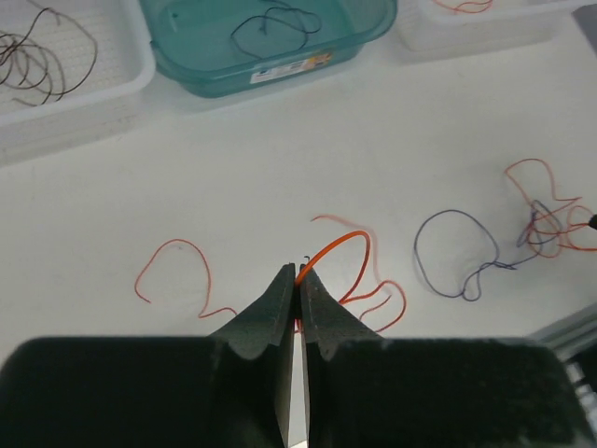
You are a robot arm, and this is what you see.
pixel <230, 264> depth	47.4 centimetres
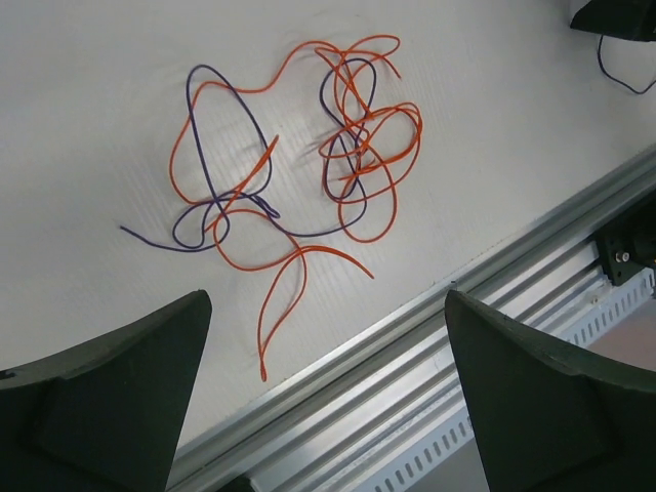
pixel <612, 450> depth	6.2 centimetres
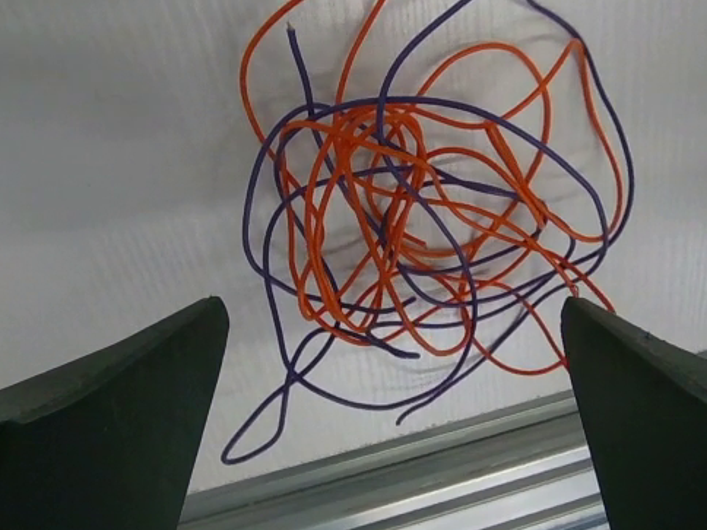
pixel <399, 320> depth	22.2 centimetres
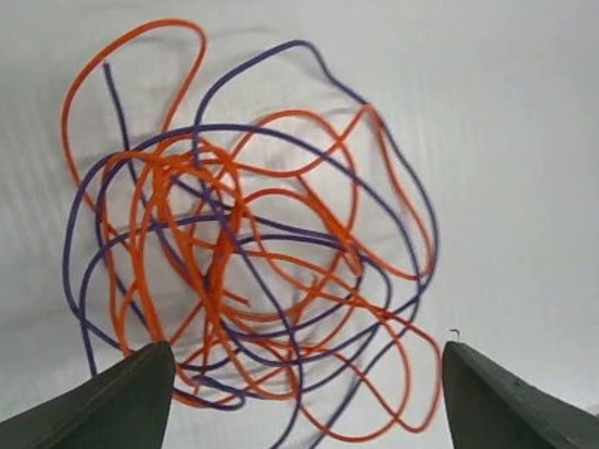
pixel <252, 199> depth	20.9 centimetres
